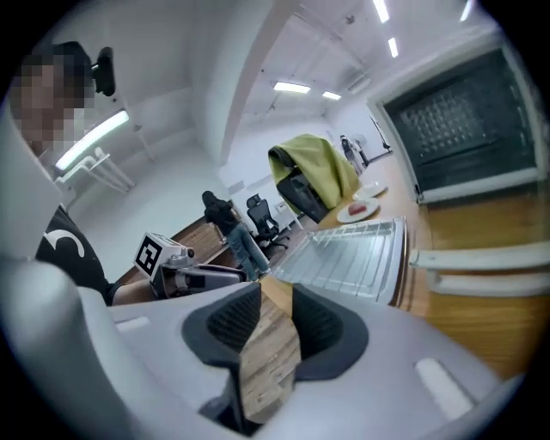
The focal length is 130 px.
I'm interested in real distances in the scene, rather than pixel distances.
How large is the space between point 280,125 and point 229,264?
13.018ft

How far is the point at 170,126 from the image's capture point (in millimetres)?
1700

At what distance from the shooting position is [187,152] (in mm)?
2275

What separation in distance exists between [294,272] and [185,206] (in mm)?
2646

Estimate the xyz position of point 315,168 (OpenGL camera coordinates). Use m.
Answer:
(0.195, 0.261, -0.608)

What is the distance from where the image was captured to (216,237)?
2.408 meters

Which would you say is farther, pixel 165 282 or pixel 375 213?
pixel 375 213

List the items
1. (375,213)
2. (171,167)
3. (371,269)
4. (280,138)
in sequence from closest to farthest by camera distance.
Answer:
(371,269) → (375,213) → (171,167) → (280,138)

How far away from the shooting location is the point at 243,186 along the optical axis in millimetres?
2750

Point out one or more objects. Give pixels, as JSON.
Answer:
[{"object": "wire rack", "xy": [356, 250]}]

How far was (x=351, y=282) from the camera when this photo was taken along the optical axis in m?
0.203

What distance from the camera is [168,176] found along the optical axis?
2084 millimetres

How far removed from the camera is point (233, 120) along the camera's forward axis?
4.825 feet

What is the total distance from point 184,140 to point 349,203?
3.311 metres

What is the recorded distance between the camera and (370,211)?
342 mm

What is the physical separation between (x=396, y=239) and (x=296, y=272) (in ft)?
0.807

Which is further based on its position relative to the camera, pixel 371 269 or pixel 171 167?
pixel 171 167

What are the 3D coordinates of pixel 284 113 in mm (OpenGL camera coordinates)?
(220, 3339, -3354)
